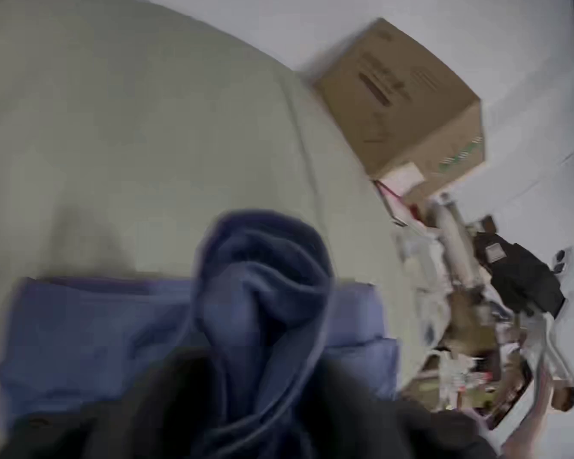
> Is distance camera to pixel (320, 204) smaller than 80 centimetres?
Yes
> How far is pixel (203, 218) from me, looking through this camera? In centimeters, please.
24.1 centimetres
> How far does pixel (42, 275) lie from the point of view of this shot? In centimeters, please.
10.5 centimetres
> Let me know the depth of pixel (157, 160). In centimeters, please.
22.8 centimetres
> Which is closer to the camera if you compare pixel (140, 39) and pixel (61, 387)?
Pixel (61, 387)
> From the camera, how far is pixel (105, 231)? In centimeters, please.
15.6 centimetres
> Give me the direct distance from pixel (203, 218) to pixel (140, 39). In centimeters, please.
39.6 centimetres
